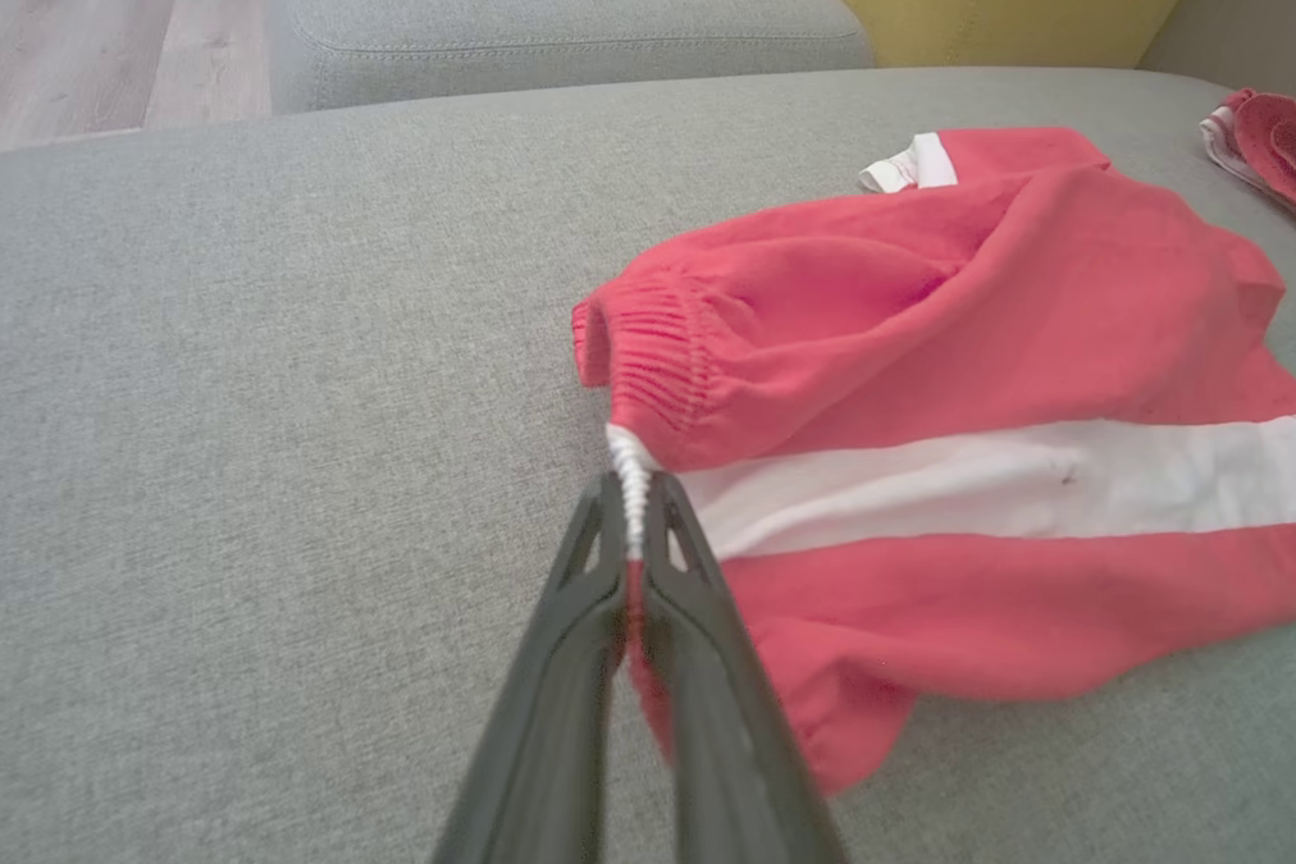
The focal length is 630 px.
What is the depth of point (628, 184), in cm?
28.4
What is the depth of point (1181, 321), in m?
0.20
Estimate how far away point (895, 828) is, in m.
0.15
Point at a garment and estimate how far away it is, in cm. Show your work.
Pixel: (964, 334)
Endpoints: (900, 190), (1095, 686)
Size in the image = √((1095 − 900)² + (686 − 190)²) = 533 px
Actual size ≈ 15.6 cm
Depth = focal length × actual size / size in the image = 630 × 15.6 / 533 = 18.4 cm
